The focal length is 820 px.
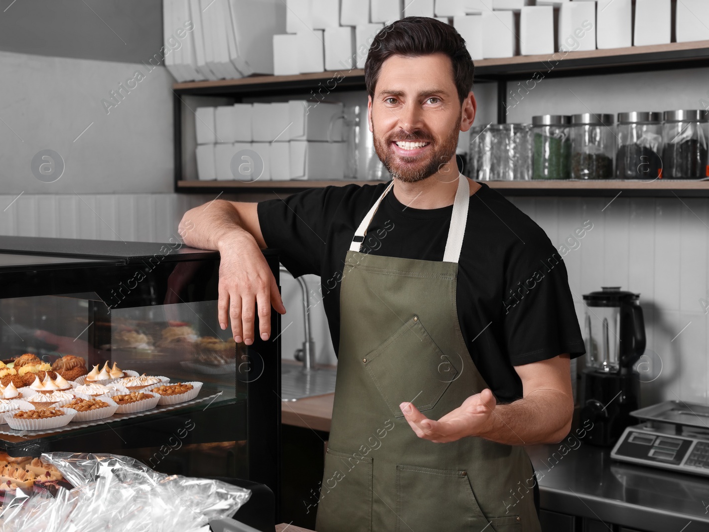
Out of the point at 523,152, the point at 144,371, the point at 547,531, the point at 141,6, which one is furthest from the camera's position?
the point at 141,6

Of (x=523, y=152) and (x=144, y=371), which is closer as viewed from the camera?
(x=144, y=371)

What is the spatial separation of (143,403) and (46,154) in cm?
183

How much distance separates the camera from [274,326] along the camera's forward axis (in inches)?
51.7

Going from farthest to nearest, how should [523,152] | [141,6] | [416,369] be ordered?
1. [141,6]
2. [523,152]
3. [416,369]

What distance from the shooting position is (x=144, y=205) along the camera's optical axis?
3.07 m

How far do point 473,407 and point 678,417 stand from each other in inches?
57.3

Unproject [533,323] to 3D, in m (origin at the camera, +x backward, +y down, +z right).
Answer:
(-1.39, 0.10, 0.30)

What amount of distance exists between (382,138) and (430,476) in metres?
0.62

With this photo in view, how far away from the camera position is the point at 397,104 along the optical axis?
1.54 metres

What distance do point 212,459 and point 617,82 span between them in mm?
1781

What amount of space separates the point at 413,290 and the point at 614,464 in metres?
1.02

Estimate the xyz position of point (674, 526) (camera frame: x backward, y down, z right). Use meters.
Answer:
(-1.83, 0.58, 0.71)

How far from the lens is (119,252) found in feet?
3.92

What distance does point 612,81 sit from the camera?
97.2 inches

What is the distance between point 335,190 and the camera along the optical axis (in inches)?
68.2

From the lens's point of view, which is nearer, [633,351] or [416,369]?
[416,369]

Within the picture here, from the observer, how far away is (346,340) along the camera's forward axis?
5.11 ft

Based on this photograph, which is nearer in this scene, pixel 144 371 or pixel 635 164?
pixel 144 371

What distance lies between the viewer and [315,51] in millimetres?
2815

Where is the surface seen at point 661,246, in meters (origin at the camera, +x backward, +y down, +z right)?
(-2.44, -0.06, 0.91)

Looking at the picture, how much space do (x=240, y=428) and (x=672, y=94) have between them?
1715 mm

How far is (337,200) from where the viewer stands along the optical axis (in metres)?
1.70
